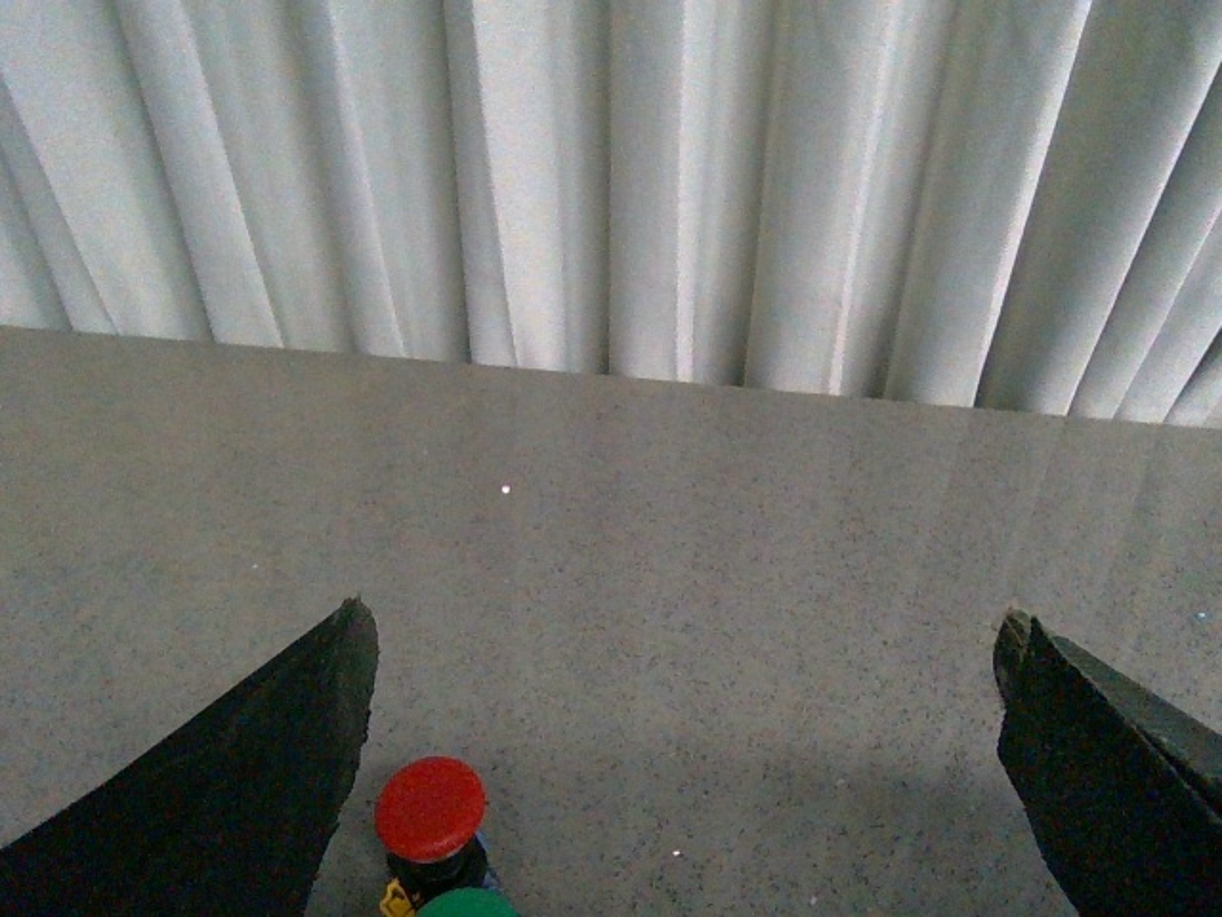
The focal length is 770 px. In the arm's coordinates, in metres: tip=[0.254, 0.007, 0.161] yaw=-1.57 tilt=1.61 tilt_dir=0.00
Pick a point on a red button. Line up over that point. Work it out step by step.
Red button: at (430, 807)
Going straight down, the gripper lands: below the image
Offset right in the image ~ -0.065 m
Offset up in the image ~ 0.096 m
Image right, in the arm's axes = (cos(yaw), sin(yaw)) = (cos(-1.57), sin(-1.57)) = (0.001, -1.000)
Image up, in the arm's axes = (-sin(yaw), cos(yaw)) = (1.000, 0.001)
Move = offset right * image right + offset up * image up = -0.065 * (0.001, -1.000) + 0.096 * (1.000, 0.001) = (0.096, 0.065) m
Target = tip + move = (0.254, 0.007) + (0.096, 0.065) = (0.350, 0.072) m
Distance to move = sqrt(0.096**2 + 0.065**2) = 0.116 m
Lined up already (within 0.02 m)? 0.116 >= 0.02, so no
